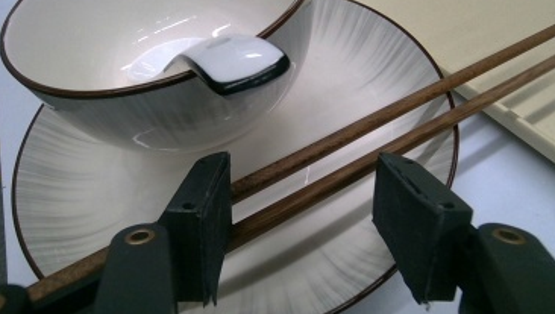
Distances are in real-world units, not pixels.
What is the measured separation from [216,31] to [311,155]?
0.102 metres

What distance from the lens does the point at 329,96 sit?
0.169 m

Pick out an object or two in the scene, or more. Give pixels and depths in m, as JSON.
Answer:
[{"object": "white spoon", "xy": [232, 61], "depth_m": 0.069}, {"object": "chopsticks", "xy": [340, 178], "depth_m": 0.102}]

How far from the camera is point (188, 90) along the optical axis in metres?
0.091

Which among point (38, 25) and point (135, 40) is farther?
point (135, 40)

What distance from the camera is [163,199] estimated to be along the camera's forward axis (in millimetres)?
147

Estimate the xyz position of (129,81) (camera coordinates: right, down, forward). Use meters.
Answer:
(-0.068, -0.035, 0.150)

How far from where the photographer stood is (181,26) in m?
0.167

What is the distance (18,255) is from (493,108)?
0.735 feet

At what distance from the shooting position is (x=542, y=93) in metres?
0.161

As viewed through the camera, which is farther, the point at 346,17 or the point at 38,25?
the point at 346,17

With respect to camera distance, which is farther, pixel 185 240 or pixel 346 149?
pixel 346 149

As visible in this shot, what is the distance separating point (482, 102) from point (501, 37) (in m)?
0.079

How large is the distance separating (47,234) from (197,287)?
87 millimetres

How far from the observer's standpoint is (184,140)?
0.113 metres

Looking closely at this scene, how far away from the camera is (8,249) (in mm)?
146

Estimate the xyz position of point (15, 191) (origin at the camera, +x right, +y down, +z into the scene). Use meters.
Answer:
(-0.103, 0.014, 0.127)

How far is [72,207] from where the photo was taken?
5.42 inches
